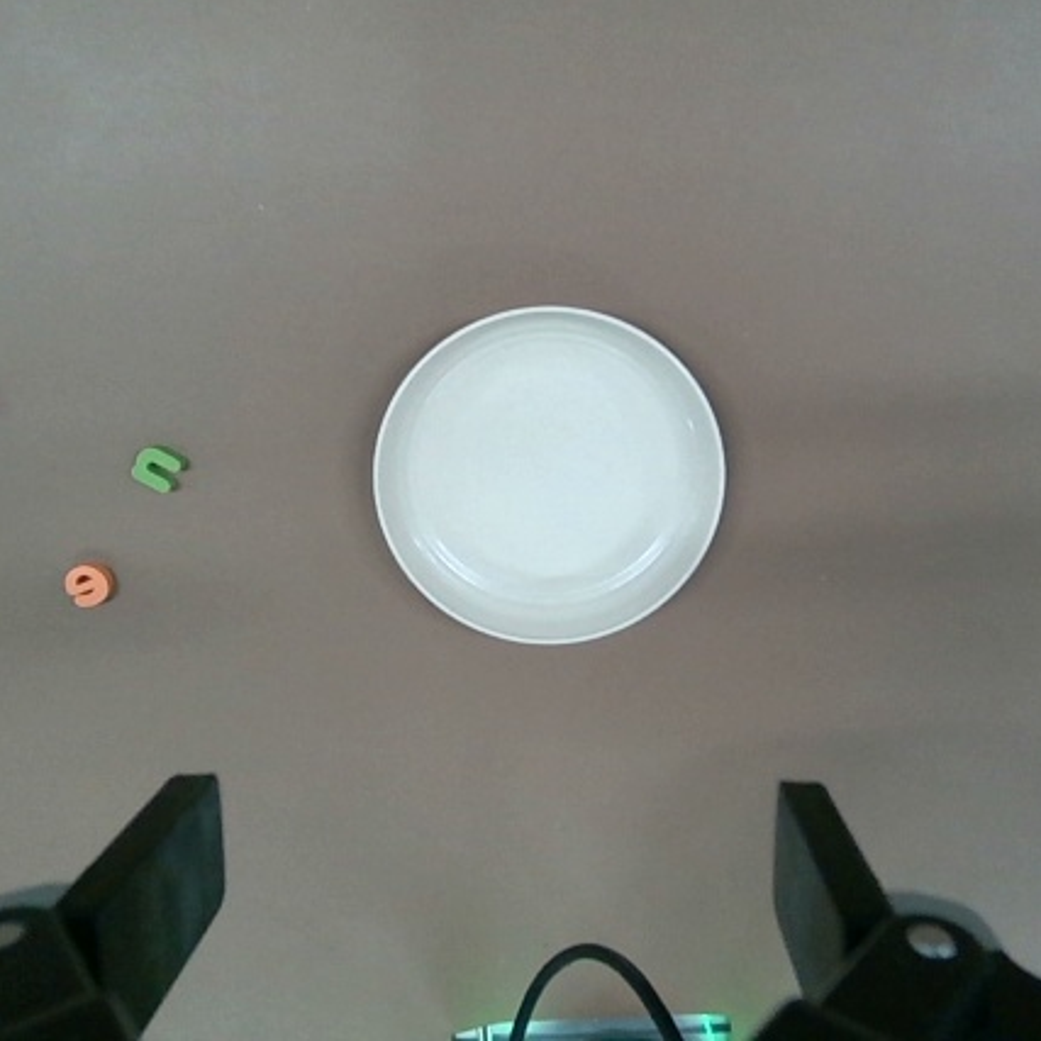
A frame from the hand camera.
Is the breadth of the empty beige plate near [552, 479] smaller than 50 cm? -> yes
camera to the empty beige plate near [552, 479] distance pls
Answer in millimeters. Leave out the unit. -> 553
